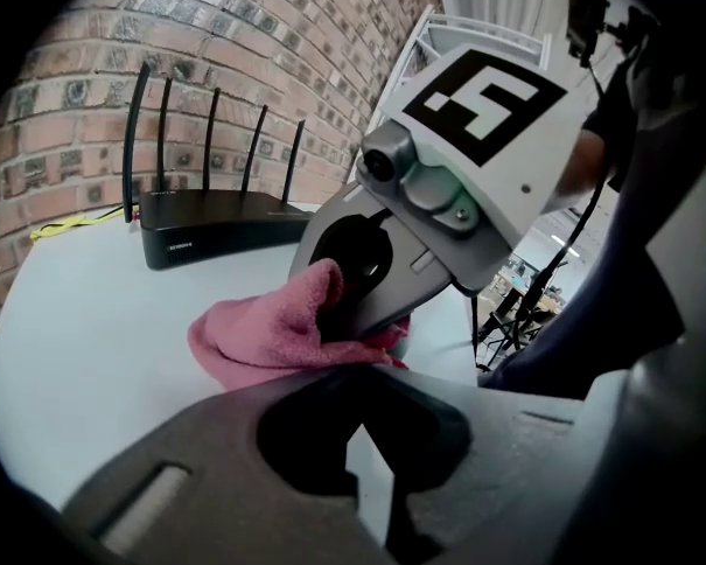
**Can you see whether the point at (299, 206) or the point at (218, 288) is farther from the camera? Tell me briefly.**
The point at (299, 206) is further.

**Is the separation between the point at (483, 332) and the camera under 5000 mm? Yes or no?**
yes

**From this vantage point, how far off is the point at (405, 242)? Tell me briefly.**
Roughly 105 mm.

